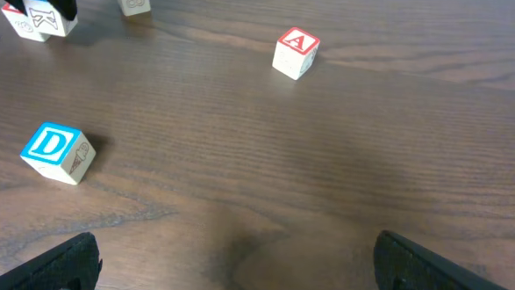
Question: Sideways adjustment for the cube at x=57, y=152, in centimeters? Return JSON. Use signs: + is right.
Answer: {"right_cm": -11.7}

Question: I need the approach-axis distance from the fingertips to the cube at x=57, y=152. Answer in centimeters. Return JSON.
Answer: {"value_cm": 9.9}

